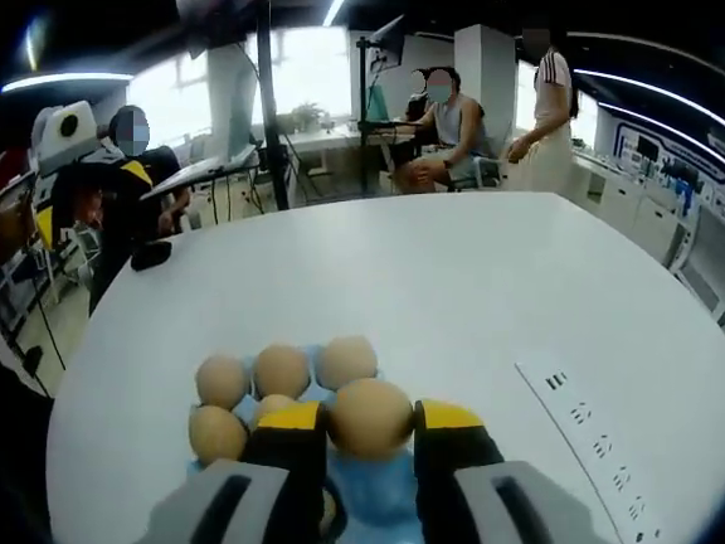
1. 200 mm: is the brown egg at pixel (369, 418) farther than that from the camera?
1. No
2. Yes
1
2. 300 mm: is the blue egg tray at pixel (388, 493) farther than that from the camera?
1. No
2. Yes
1
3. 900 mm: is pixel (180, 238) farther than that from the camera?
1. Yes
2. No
2
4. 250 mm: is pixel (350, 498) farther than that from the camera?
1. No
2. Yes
1
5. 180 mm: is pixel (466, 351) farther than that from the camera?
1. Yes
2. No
1
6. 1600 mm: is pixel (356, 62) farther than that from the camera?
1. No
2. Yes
2
